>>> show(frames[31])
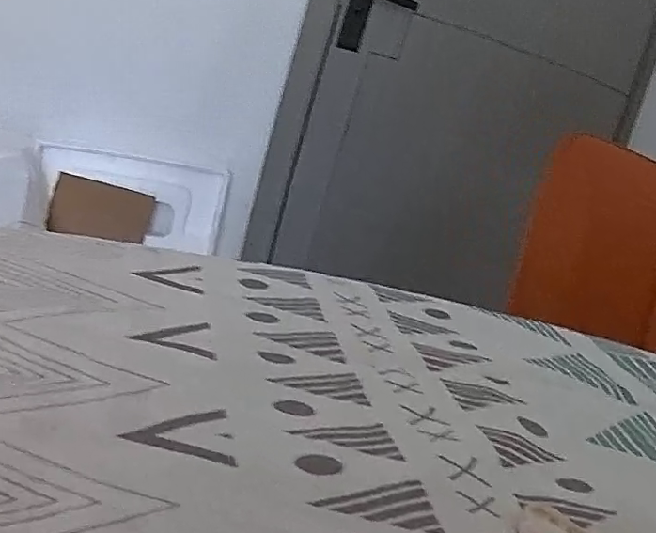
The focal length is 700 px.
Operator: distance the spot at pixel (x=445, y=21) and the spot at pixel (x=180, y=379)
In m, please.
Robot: About 1.48 m.
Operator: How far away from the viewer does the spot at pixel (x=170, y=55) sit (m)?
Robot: About 1.54 m.
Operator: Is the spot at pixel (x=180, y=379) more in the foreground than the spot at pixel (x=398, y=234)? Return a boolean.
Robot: True
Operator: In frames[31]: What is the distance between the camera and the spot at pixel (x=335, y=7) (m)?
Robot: About 1.54 m.
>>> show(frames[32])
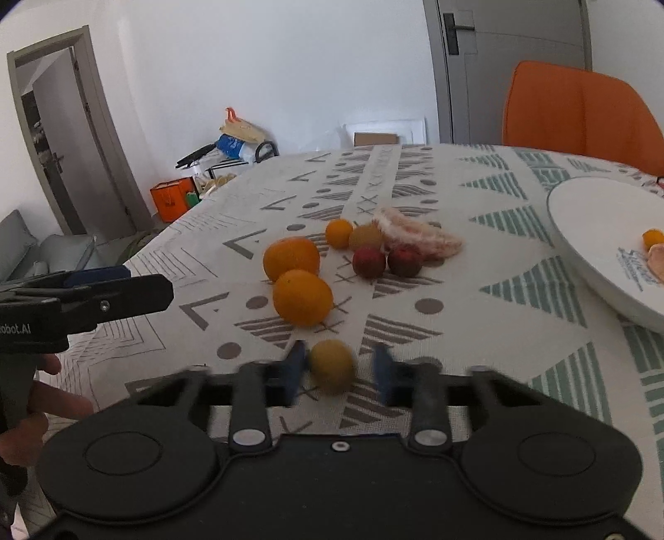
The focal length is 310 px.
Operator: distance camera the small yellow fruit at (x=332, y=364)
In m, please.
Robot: About 0.12 m.
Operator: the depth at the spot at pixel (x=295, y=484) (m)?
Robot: About 0.04 m.
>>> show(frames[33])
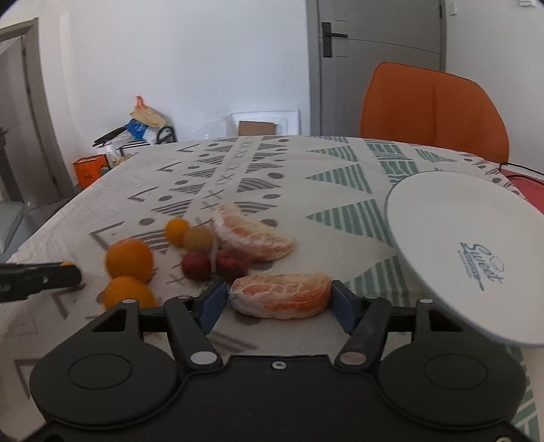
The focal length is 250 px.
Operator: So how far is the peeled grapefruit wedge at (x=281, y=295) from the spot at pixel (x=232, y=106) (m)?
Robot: About 1.67 m.
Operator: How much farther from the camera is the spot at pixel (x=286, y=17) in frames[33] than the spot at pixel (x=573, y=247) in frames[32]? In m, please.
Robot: 1.00 m.
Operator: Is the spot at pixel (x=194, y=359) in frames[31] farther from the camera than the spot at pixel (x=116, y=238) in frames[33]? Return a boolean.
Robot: True
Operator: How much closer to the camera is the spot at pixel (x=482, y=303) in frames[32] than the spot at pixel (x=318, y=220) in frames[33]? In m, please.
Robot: 0.04 m.
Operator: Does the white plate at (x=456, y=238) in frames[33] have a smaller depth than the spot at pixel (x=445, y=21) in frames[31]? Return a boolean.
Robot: True
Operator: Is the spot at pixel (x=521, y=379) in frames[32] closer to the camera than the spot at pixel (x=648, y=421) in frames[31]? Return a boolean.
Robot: True
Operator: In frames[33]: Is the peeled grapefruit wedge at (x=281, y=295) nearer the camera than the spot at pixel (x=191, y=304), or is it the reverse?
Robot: The spot at pixel (x=191, y=304).
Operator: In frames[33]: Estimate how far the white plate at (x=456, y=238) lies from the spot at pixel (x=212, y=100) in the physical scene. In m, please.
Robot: About 1.72 m.
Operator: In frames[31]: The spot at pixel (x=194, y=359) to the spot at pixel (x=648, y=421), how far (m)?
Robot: About 0.27 m.
